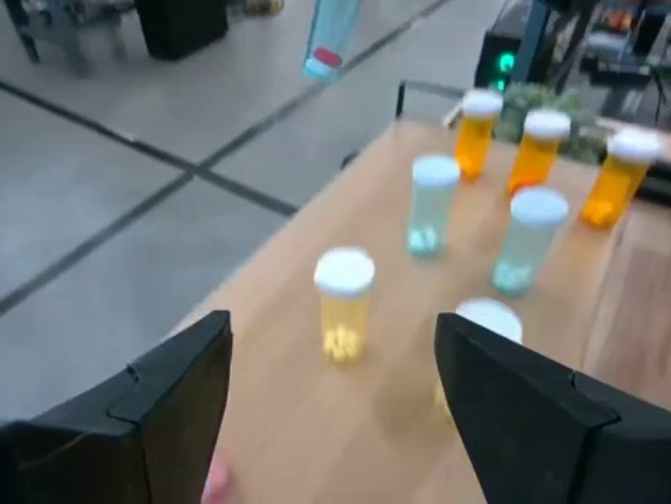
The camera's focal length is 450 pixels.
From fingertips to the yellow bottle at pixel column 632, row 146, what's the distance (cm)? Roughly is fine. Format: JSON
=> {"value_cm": 26}
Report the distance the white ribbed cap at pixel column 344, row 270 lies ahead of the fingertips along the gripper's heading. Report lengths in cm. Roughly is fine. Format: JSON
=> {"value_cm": 9}
